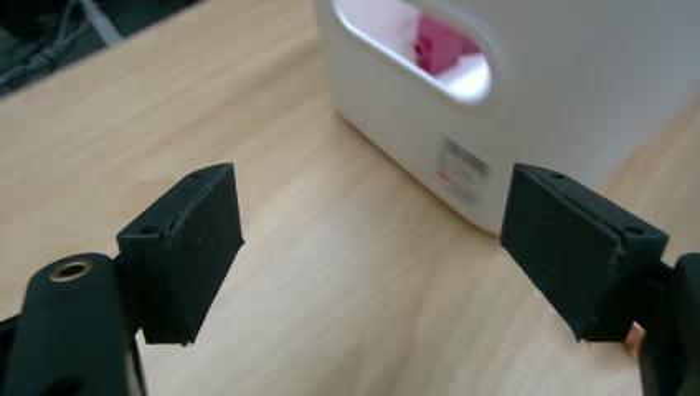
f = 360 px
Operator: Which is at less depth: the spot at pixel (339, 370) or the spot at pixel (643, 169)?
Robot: spot at pixel (339, 370)
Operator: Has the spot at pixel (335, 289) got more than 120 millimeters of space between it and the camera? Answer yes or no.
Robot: yes
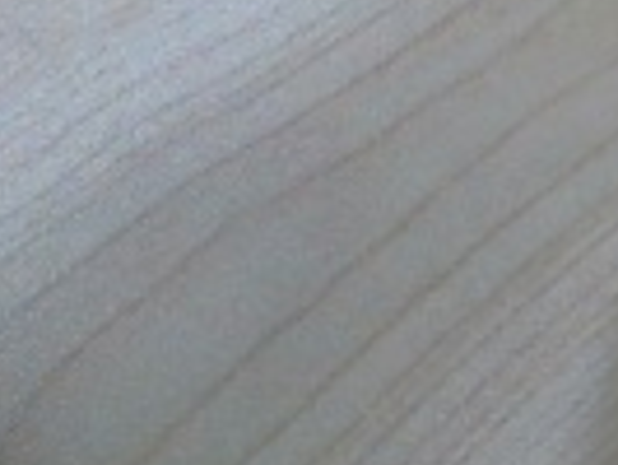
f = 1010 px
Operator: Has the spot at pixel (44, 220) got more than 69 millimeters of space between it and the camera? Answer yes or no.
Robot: yes
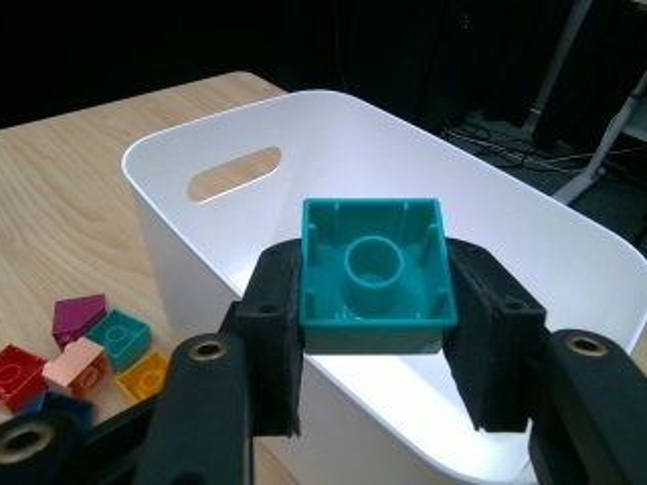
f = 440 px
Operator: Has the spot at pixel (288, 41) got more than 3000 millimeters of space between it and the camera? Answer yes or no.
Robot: no
